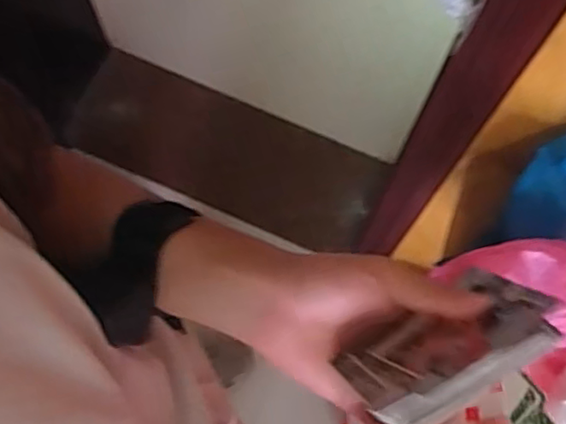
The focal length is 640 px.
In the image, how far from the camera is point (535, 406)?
1.147 ft

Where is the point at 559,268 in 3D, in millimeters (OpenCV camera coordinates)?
(234, 48, 537)

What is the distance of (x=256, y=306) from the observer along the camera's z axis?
33.5 cm

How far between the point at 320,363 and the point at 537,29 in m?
0.376

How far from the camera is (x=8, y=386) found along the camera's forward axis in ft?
0.811

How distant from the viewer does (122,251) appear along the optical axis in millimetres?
353

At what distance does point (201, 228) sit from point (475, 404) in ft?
0.577

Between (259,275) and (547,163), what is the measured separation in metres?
0.408

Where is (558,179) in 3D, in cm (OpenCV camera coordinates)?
(26.9, -3.2, 62.2)

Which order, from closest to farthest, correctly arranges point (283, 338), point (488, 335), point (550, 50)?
point (488, 335) → point (283, 338) → point (550, 50)

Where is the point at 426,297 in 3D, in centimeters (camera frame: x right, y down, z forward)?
(7.1, 4.3, 31.5)

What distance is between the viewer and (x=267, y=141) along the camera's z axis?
1579mm

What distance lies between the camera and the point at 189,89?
1.556 meters

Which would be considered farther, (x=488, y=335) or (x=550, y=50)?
(x=550, y=50)

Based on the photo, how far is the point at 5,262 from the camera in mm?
253

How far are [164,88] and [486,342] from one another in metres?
1.382

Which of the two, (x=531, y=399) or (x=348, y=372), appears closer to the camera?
(x=348, y=372)

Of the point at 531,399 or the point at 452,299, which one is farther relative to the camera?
the point at 531,399

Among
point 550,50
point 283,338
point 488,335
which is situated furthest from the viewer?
point 550,50

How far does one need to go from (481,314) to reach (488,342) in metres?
0.021

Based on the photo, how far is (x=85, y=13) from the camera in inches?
59.83

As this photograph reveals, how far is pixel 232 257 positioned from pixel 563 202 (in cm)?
42.0

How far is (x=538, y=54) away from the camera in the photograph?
561mm
